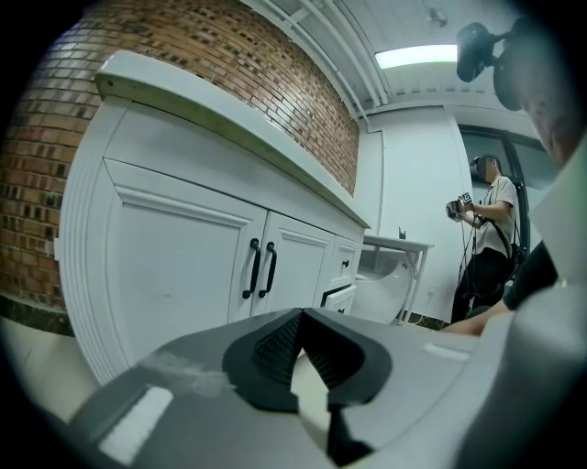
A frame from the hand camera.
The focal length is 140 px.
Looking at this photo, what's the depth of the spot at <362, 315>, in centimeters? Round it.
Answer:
Approximately 78 centimeters
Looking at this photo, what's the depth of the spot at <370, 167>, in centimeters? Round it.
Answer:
Approximately 160 centimeters
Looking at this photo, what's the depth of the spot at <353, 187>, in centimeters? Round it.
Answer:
Approximately 168 centimeters
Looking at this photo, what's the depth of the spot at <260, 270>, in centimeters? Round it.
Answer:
Approximately 28 centimeters
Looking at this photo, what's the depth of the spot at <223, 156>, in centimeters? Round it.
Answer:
Approximately 19 centimeters
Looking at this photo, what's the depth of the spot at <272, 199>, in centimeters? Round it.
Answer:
Approximately 28 centimeters
